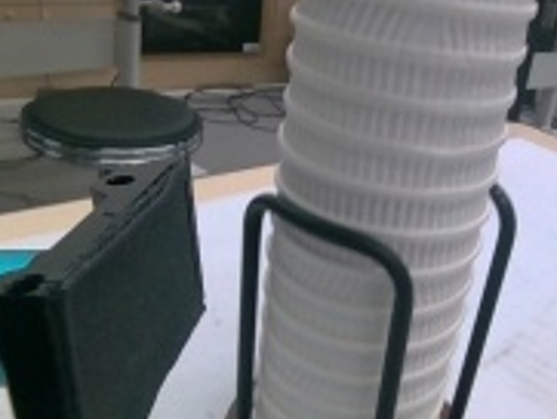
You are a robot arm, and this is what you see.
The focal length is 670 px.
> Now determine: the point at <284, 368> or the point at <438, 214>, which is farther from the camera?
point at <284, 368>
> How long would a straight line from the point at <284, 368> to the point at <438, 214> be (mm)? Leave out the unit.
85
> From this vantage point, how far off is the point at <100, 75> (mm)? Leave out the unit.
2448
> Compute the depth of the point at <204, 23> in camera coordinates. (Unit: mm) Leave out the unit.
2857
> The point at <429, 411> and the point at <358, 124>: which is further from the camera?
point at <429, 411>
